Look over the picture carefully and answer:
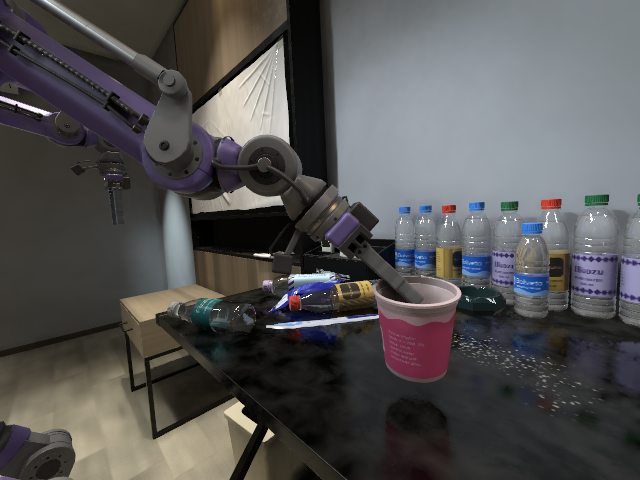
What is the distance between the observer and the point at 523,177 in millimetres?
636

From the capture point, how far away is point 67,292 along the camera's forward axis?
2374 millimetres

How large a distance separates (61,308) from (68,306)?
0.045 meters

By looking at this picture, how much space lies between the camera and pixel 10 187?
213.0 centimetres

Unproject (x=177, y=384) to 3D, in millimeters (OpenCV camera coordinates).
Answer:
(-857, 869, 1651)

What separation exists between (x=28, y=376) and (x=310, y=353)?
8.113ft

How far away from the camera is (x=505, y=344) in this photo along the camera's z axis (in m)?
0.439

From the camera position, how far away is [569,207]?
1.916 ft

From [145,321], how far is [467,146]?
4.532 feet

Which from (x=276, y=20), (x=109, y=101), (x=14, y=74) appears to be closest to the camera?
(x=109, y=101)

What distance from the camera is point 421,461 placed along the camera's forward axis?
0.241 m

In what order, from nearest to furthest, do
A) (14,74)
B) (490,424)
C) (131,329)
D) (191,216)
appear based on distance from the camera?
1. (490,424)
2. (14,74)
3. (131,329)
4. (191,216)

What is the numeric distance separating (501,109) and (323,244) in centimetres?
62.8

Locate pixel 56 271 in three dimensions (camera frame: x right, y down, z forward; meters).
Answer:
(-2.228, 0.266, 2.323)

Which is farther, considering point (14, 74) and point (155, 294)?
point (155, 294)

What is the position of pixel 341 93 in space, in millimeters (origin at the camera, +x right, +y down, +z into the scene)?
(78, -530, 995)

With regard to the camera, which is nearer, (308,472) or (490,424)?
(490,424)

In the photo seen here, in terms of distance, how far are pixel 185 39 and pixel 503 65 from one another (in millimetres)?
1716

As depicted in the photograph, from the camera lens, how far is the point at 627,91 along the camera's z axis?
20.12 inches

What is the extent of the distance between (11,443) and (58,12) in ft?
2.945

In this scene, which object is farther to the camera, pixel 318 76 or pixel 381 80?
pixel 318 76

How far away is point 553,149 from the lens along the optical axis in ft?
1.947

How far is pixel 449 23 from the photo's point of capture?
2.352ft
